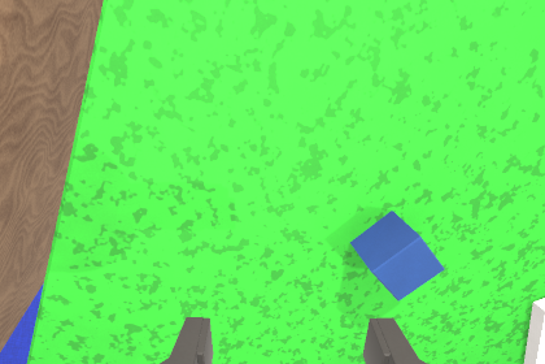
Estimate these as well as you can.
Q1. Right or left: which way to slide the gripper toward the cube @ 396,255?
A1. right

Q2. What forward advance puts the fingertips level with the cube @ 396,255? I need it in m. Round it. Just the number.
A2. 0.06

